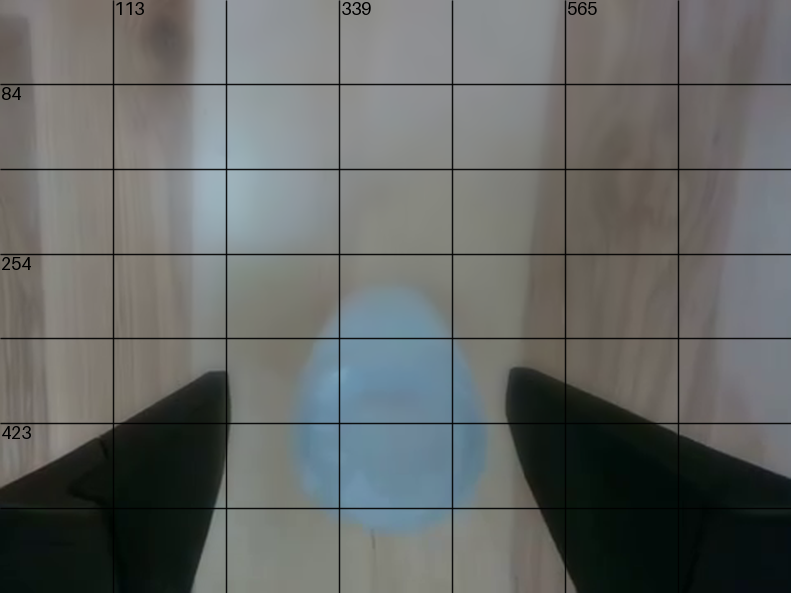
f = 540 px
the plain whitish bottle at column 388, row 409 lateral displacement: 0.2 centimetres to the right
